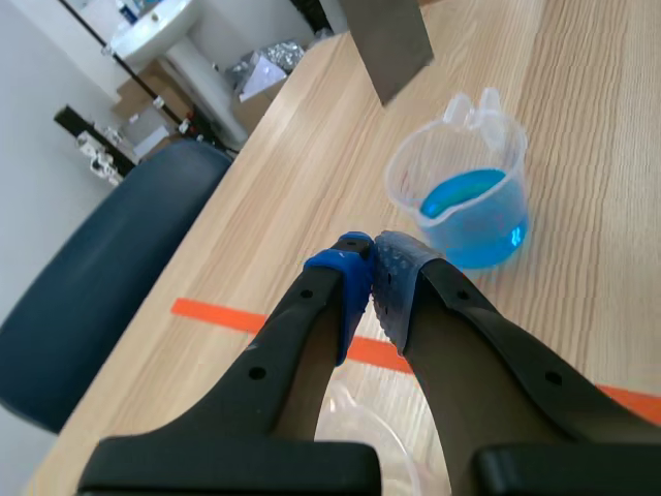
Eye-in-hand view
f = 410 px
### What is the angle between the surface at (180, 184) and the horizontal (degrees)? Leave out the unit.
57

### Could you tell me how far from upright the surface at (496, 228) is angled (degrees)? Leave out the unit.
9

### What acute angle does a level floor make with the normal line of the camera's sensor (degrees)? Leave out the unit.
42

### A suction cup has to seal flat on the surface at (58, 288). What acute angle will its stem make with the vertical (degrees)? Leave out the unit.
56

